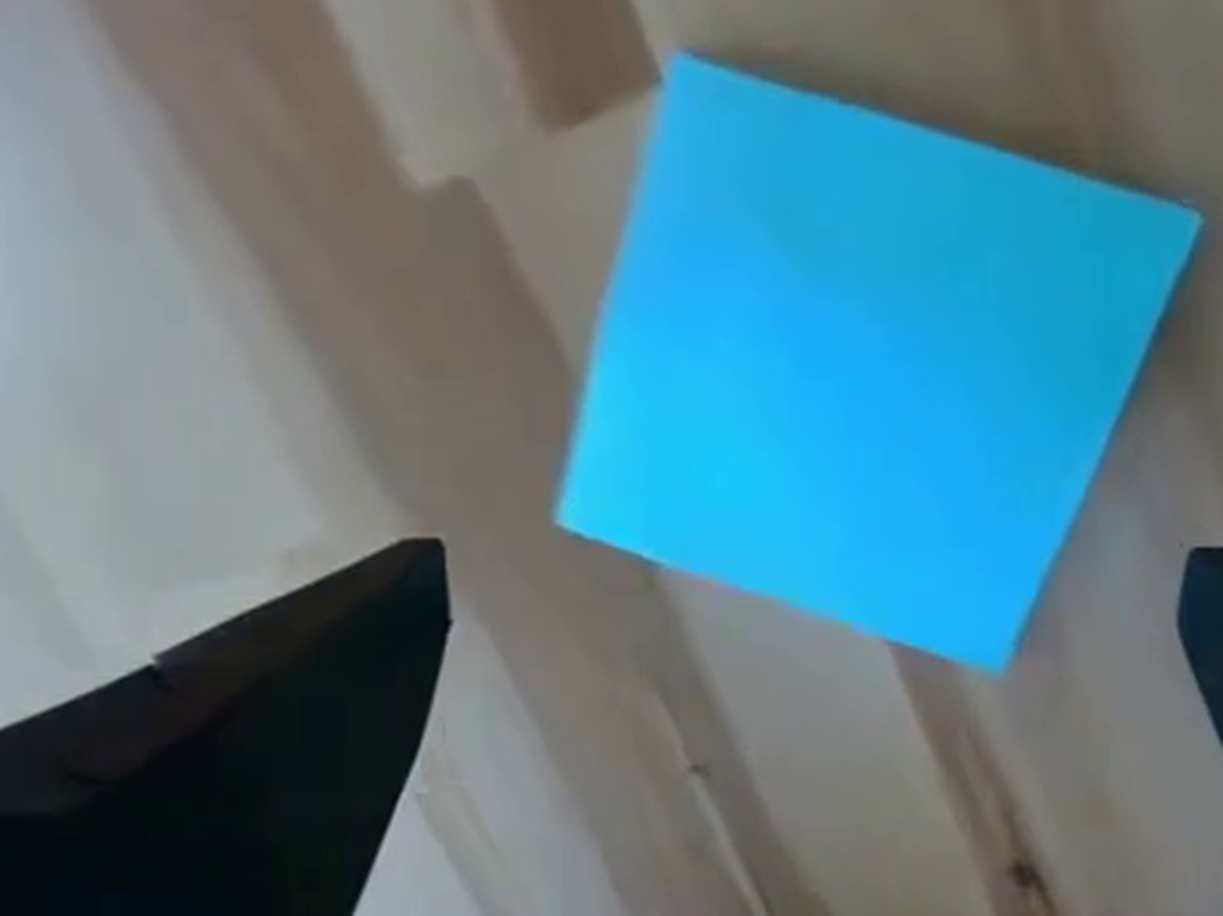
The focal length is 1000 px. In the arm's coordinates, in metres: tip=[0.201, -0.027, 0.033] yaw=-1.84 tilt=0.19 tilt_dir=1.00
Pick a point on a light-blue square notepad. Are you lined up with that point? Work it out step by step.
Light-blue square notepad: pixel (886, 299)
Where the gripper would land: (870, 463)
Error right in the image ≈ 0.001 m
Error up in the image ≈ 0.025 m
Image right, in the arm's axes = (cos(yaw), sin(yaw)) = (cos(-1.84), sin(-1.84)) = (-0.266, -0.964)
Image up, in the arm's axes = (-sin(yaw), cos(yaw)) = (0.964, -0.266)
Move = error right × image right + error up × image up = 0.001 × (-0.266, -0.964) + 0.025 × (0.964, -0.266) = (0.024, -0.008) m
New position = tip + move = (0.201, -0.027) + (0.024, -0.008) = (0.225, -0.035) m
Length of the move = √(0.024² + (-0.008)²) = 0.025 m
Lined up (within 0.02 m)? 0.025 ≥ 0.02, so no
